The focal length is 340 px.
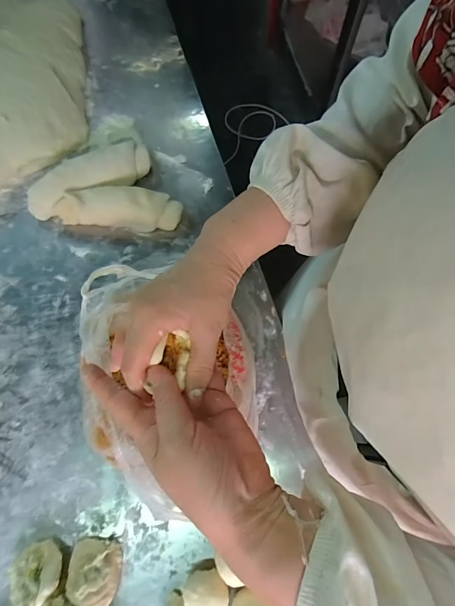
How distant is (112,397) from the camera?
258 mm

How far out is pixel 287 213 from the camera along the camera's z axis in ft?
0.869

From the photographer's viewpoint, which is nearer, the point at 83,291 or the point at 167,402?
the point at 167,402

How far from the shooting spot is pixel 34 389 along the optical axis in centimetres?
43.3

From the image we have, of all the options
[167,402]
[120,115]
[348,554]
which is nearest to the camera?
[348,554]

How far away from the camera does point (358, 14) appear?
3.179 feet

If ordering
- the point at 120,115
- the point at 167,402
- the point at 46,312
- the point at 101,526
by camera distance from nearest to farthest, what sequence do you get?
the point at 167,402
the point at 101,526
the point at 46,312
the point at 120,115

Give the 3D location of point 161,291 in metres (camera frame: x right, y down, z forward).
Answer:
(-0.048, -0.009, 0.251)

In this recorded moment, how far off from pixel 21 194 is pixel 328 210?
1.488 ft

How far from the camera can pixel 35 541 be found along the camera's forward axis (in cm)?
38.5

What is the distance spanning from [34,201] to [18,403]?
10.65 inches

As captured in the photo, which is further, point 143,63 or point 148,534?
point 143,63

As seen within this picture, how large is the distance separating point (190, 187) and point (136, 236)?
0.108m

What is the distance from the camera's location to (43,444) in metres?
0.414

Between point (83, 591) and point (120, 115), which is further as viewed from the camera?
point (120, 115)

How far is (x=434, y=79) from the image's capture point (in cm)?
21.0

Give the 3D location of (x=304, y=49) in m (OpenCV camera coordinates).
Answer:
(0.317, -1.039, 1.399)

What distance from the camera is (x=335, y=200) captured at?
0.894ft

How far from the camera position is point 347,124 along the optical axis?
0.255 meters

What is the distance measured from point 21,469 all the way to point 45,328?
0.561 ft

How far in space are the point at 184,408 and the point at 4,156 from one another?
46.9 cm

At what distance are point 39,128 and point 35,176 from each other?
0.220ft

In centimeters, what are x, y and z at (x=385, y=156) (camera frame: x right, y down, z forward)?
(11.9, -11.1, 25.7)
